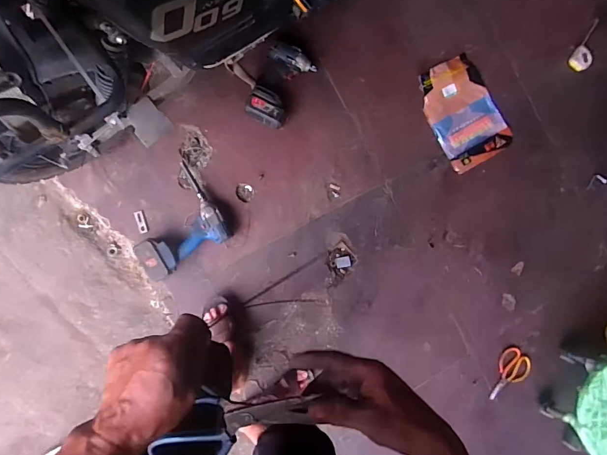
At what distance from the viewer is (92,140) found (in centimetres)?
84.8

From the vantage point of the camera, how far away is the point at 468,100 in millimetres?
1184

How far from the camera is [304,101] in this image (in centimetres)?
113.2

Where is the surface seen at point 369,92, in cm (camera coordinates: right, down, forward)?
(20.9, -42.4, 118.0)

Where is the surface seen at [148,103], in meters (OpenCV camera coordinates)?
(-0.339, -0.273, 0.847)

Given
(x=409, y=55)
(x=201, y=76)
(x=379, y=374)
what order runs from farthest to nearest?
1. (x=409, y=55)
2. (x=201, y=76)
3. (x=379, y=374)

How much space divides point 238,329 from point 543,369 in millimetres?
930

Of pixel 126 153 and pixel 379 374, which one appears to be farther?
pixel 126 153

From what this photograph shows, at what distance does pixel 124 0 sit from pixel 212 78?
57.0 cm

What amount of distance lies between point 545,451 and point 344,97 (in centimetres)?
120.1

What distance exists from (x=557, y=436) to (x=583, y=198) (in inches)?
28.13

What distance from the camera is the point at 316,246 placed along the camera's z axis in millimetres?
1157

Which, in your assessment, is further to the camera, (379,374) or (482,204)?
(482,204)

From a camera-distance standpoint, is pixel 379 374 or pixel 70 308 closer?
pixel 379 374

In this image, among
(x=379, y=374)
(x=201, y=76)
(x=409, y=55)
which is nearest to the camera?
(x=379, y=374)

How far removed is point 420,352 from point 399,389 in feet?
2.769

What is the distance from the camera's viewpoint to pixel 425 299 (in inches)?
46.13

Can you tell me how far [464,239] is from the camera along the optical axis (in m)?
1.183

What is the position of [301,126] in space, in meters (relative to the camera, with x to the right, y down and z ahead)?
(-0.004, -0.302, 1.139)

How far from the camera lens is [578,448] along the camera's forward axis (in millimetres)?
1120

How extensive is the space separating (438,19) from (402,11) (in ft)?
0.375

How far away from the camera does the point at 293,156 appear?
1.142 meters

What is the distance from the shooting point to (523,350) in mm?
1176
